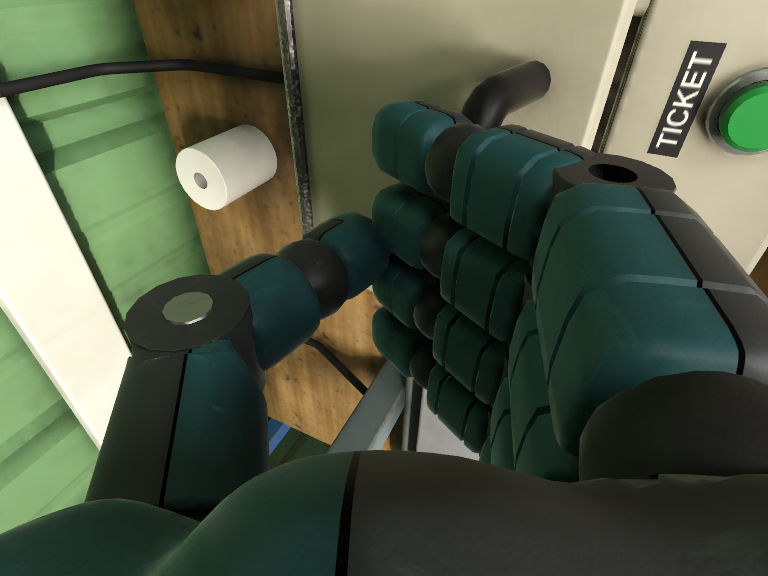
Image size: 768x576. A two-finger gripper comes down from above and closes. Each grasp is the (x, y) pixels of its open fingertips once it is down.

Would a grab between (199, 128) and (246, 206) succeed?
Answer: Yes

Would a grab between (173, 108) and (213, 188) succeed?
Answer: No

